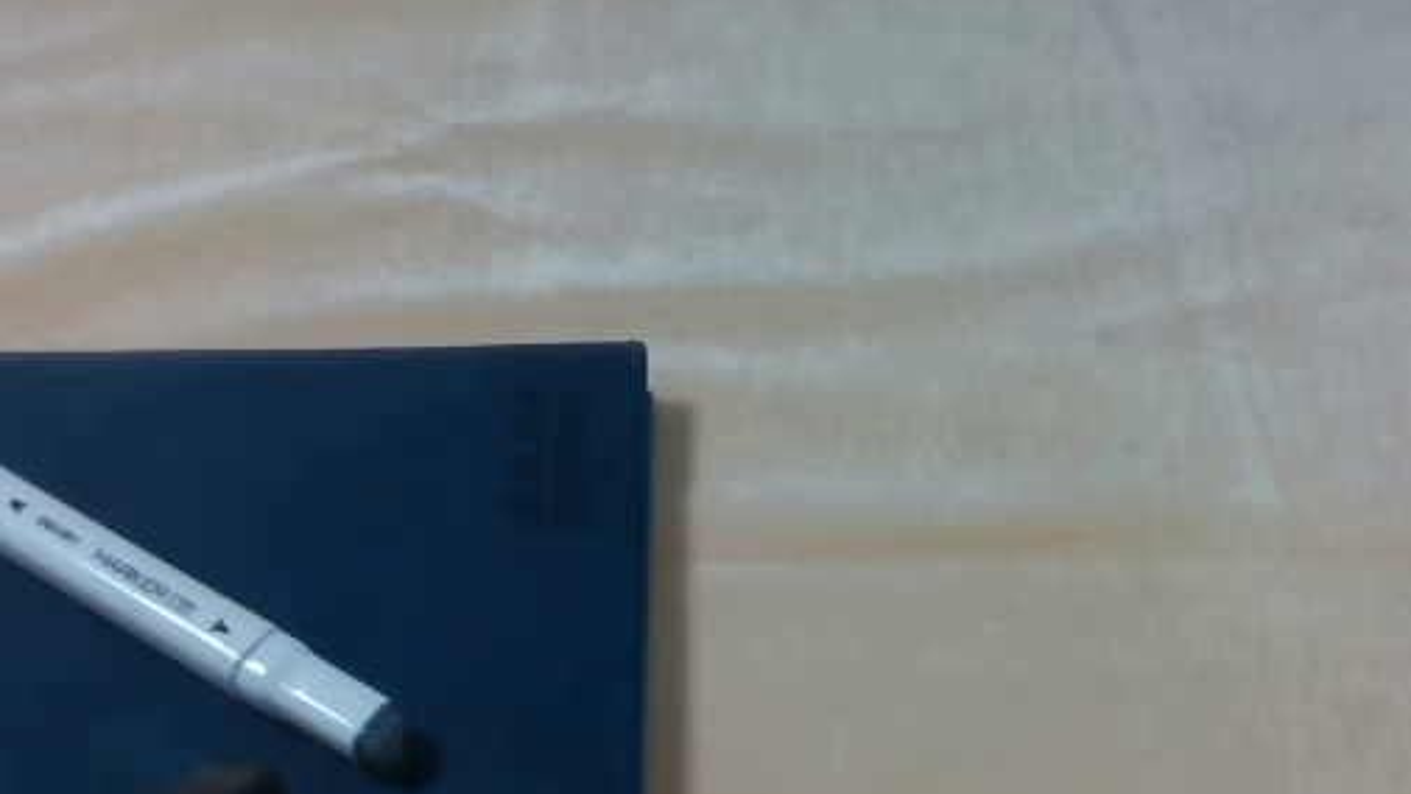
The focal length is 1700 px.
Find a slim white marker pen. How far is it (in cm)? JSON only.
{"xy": [227, 644], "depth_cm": 36.4}
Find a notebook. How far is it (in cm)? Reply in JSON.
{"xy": [431, 513], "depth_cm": 40.8}
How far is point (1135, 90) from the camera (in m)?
0.547
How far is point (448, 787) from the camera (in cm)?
36.6
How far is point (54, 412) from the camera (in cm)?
42.0
